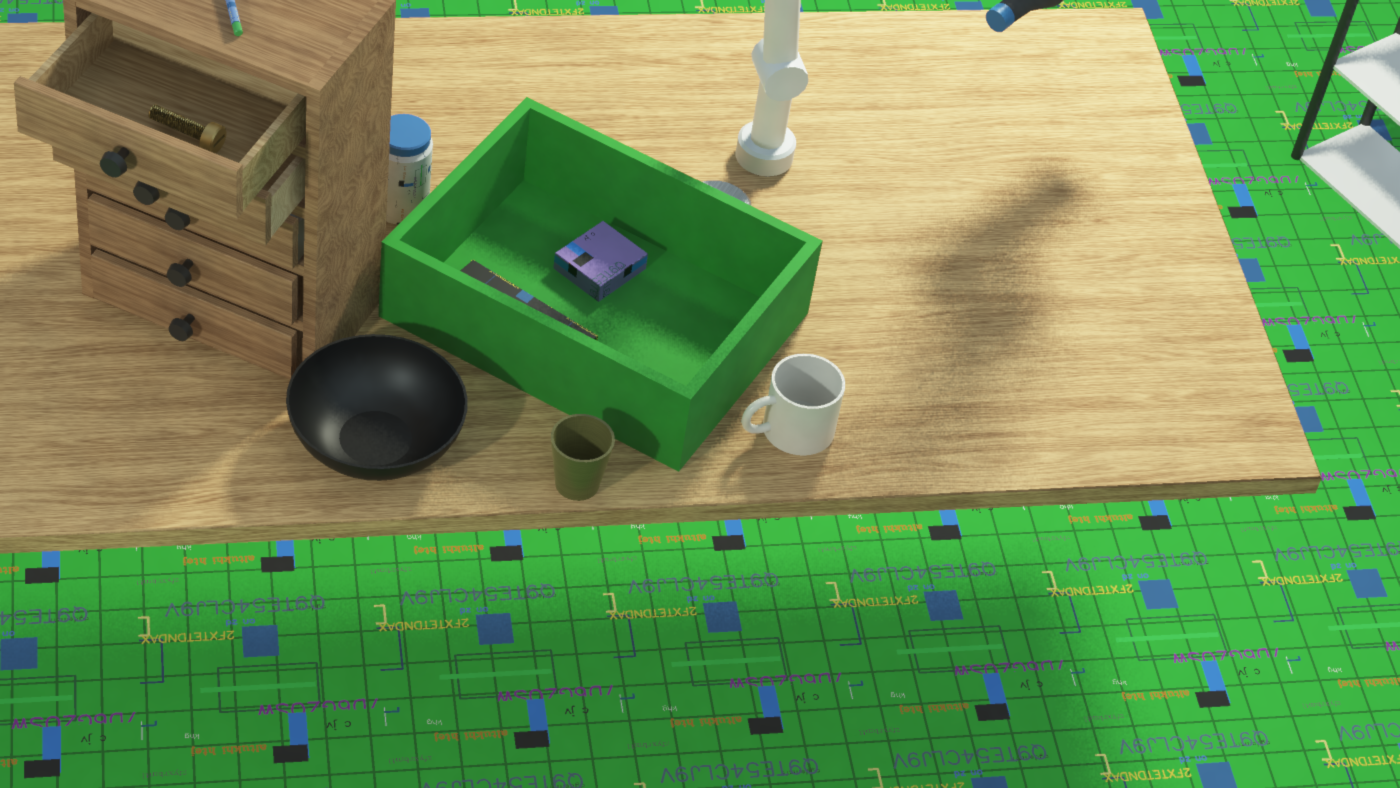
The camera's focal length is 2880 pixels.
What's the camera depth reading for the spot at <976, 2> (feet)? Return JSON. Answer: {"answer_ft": 16.7}
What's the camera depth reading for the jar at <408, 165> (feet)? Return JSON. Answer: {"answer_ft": 10.9}
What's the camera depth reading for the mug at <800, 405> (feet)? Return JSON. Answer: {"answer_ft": 10.4}
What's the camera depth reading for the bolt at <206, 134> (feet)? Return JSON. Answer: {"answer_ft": 9.5}
